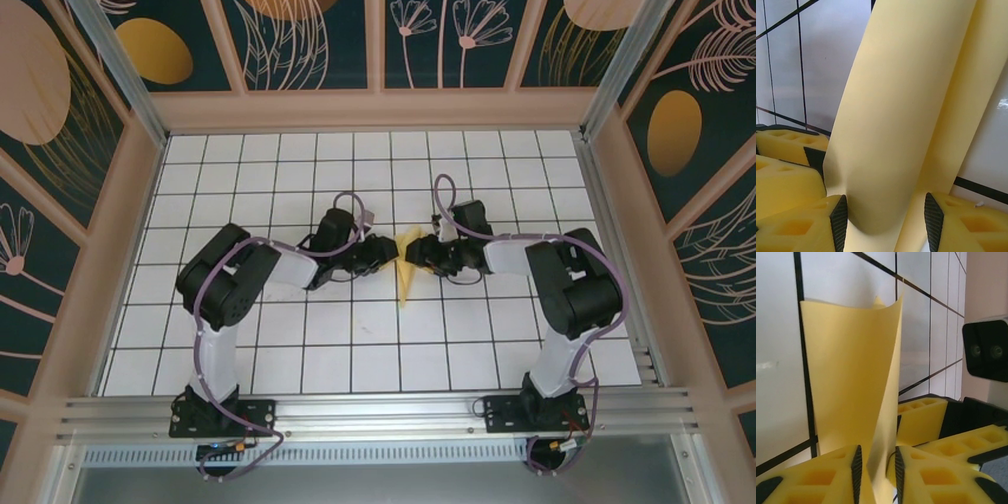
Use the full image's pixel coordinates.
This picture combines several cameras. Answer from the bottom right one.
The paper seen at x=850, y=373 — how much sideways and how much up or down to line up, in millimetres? 15 millimetres to the left, 25 millimetres up
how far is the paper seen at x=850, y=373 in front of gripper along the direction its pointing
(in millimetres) About 35 millimetres
